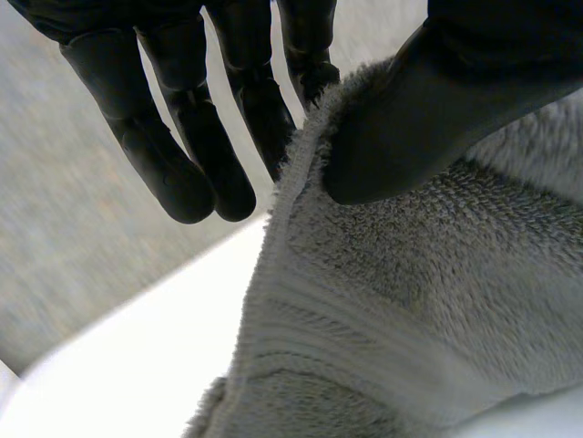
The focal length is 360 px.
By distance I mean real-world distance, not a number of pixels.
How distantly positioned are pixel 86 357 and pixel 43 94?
0.389 m

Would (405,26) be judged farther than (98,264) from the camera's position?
Yes

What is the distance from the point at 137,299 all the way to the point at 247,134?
0.345 metres

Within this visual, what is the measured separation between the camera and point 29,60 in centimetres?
51.3

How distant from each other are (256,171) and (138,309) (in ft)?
1.018

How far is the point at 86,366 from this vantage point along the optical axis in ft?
1.562

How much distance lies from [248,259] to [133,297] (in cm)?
23.1

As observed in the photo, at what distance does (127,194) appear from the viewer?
0.591m

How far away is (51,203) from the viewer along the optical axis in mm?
553

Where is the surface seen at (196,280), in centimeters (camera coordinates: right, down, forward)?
(-15.1, 9.2, 56.3)

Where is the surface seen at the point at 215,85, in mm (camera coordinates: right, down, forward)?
(-133, -235, 614)

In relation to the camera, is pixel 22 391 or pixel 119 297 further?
pixel 119 297

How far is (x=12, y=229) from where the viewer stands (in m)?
0.540

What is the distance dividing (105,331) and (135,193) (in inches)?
8.82

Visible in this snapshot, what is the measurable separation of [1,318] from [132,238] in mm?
226

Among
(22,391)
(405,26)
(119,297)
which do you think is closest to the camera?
(22,391)

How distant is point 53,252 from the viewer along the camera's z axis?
0.565 meters

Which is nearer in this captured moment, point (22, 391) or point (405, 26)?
point (22, 391)

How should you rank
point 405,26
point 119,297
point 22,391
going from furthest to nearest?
1. point 405,26
2. point 119,297
3. point 22,391

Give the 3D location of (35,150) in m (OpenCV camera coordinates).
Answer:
(-0.388, -0.108, 0.534)

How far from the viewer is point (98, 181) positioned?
0.572m

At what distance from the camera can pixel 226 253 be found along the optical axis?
60.5 centimetres

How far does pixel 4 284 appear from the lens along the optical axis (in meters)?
0.547
